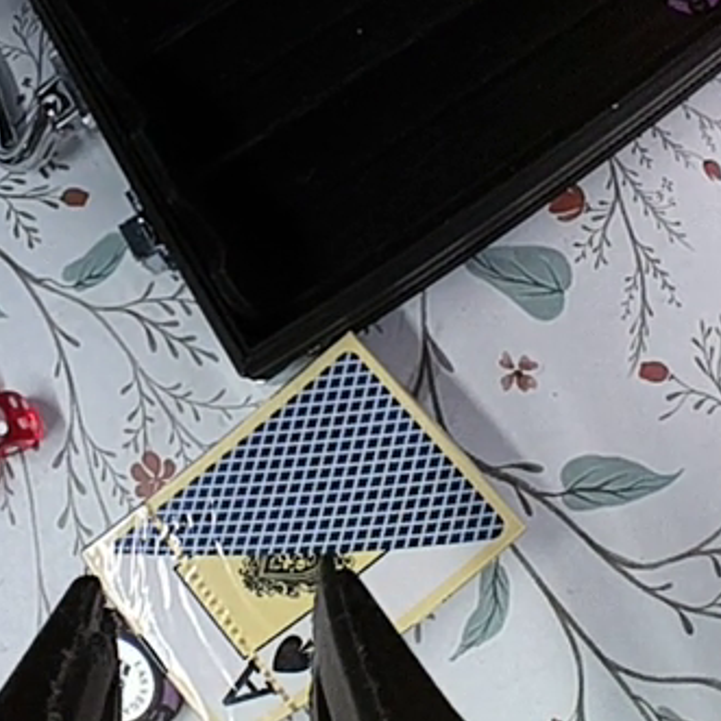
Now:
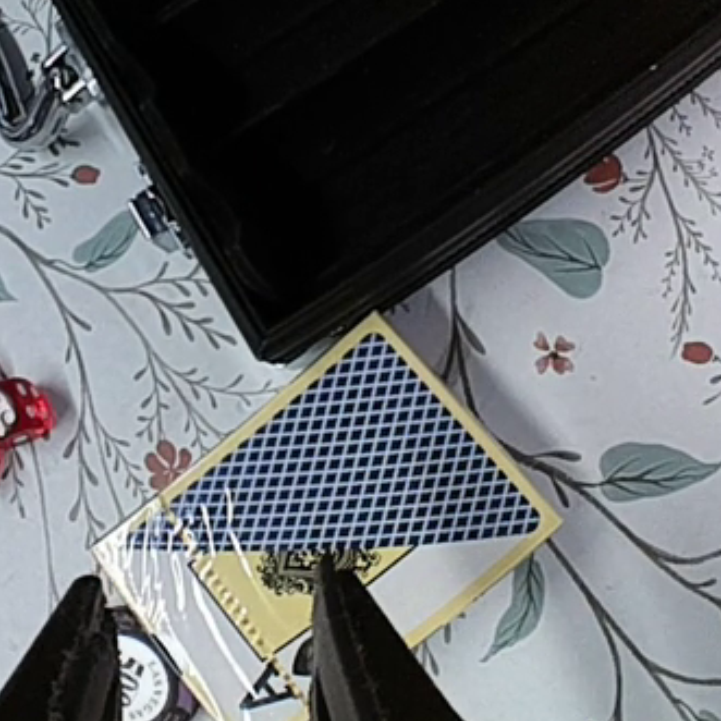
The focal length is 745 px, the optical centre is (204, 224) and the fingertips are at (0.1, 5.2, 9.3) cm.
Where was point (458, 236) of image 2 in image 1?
[430, 261]
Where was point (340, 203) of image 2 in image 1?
[319, 229]
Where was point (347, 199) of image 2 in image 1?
[325, 225]
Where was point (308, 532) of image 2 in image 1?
[287, 537]
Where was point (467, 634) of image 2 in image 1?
[437, 634]
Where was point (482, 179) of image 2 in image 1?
[453, 209]
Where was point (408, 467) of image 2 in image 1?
[380, 477]
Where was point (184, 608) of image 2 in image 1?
[169, 610]
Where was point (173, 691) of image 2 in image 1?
[158, 689]
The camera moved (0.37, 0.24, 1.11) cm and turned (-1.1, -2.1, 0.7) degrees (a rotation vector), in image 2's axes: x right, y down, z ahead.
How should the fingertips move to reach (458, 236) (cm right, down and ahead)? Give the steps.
Match in image 1: (430, 261)
Lens distortion: small
Corrected for the turn = (430, 261) rotated by (1.1, 2.1, -0.7) degrees = (460, 244)
Parallax in y = 244 - 236 = 8 px, too small to triangulate
Depth ≈ 15.1 cm
Right of the camera ≈ 5.4 cm
Down from the camera ≈ 0.2 cm
Offset = (right, down, depth) - fingertips = (5.4, 0.2, 15.1) - (0.1, 5.2, 9.3) = (5.3, -5.0, 5.8) cm
Would closing now pinch that exact spot? no
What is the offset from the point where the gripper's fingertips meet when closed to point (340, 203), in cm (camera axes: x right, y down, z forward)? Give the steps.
Match in image 1: (319, 229)
Lens distortion: small
Corrected for the turn = (319, 229) rotated by (1.1, 2.1, -0.7) degrees = (347, 213)
Parallax in y = 213 - 203 = 10 px
Pixels from centre = 213 - 224 = -11 px
Depth = (focal length × move down - pixels from centre × move ahead) / parallax = (745 × 0.24 - (-11) × 1.11) / 10 = (178.8 - (-12.21)) / 10 = 191.01 / 10 = 19.1 cm
Right of the camera = (x - centre x) × depth / focal length = (340 - 204) × 19.1 / 745 = 3.5 cm
Down from the camera = (y - centre y) × depth / focal length = (203 - 224) × 19.1 / 745 = -0.5 cm
Offset = (right, down, depth) - fingertips = (3.5, -0.5, 19.1) - (0.1, 5.2, 9.3) = (3.4, -5.7, 9.8) cm
Would closing now pinch that exact spot? no
